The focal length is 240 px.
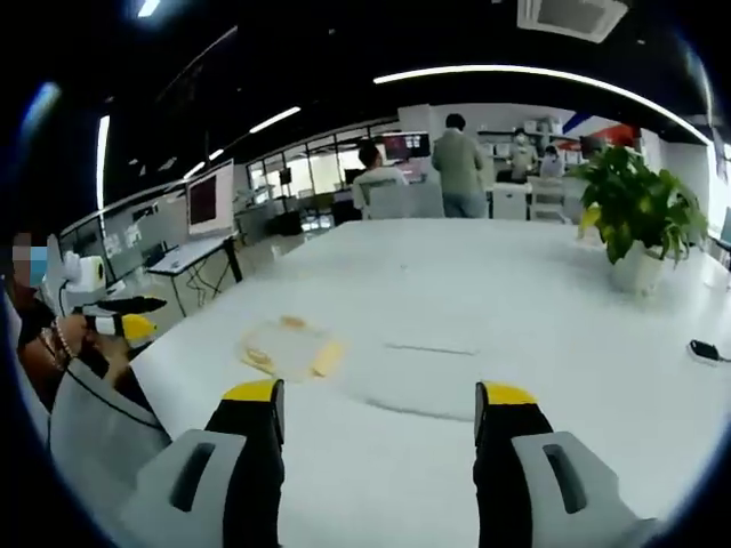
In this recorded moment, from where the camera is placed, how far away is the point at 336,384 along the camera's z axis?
297 mm

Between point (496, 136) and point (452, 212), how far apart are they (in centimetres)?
340.3

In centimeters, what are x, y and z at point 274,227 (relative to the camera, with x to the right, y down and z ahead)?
(-236.7, -118.9, 527.1)

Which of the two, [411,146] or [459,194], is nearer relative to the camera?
[459,194]

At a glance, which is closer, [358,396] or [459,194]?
[358,396]

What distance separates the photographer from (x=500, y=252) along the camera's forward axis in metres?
0.640

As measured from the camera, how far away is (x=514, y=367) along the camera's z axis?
10.68 inches

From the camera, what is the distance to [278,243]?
435.0cm

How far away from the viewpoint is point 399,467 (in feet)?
0.594

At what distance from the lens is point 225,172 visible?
64.2 centimetres

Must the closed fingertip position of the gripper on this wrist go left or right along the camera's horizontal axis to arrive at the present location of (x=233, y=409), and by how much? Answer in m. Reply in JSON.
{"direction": "left", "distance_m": 0.067}

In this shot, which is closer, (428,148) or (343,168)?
(428,148)

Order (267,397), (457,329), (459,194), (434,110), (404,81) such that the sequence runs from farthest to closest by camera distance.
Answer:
(434,110)
(404,81)
(459,194)
(457,329)
(267,397)

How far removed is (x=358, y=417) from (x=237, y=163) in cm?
720.1

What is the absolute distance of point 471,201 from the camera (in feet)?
7.735

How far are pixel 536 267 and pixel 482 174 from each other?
7.685 feet

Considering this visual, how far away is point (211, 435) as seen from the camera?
5.3 centimetres

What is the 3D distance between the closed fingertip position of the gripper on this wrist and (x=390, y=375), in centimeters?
19.0

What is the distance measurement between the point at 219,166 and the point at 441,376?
0.891m

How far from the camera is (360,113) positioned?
195.22 inches

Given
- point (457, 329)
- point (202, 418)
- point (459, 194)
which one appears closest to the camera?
point (202, 418)

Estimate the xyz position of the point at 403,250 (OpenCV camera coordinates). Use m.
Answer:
(0.090, -0.087, 0.758)

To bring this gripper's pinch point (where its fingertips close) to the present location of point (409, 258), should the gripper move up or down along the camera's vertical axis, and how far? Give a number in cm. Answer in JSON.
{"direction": "up", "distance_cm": 11.1}

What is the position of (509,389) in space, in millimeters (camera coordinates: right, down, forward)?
(60, 49, 87)

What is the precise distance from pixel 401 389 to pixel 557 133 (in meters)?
6.289

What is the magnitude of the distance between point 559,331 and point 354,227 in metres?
1.001

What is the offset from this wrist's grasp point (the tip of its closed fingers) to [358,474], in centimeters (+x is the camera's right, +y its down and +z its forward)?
(-2.8, 13.5, 5.0)
